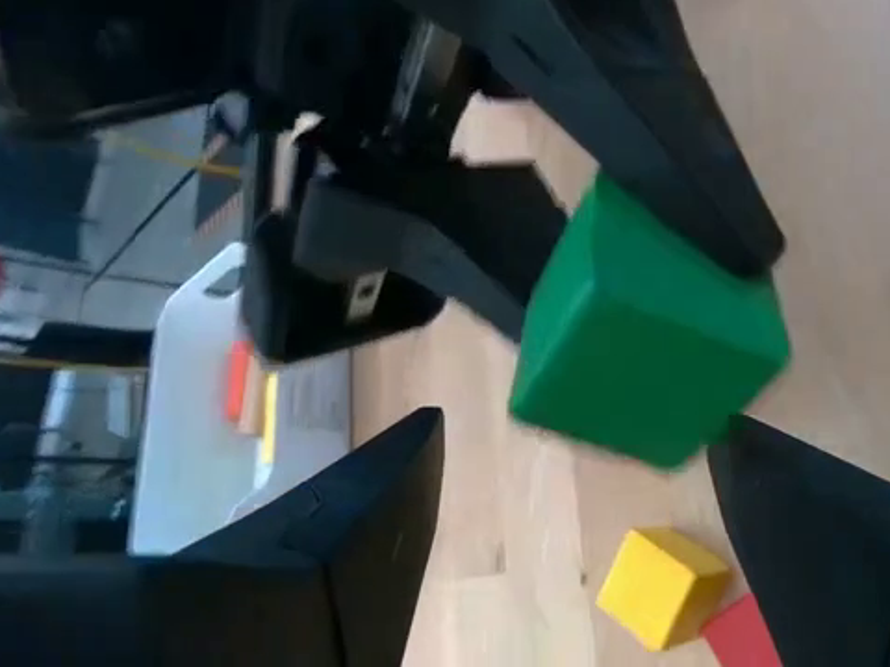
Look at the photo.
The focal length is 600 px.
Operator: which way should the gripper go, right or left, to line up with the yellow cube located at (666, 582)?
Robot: right
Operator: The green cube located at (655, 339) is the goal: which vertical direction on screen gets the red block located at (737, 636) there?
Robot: up
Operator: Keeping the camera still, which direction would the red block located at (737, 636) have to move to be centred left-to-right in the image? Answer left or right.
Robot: left
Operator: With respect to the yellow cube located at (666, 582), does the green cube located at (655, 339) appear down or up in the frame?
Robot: up
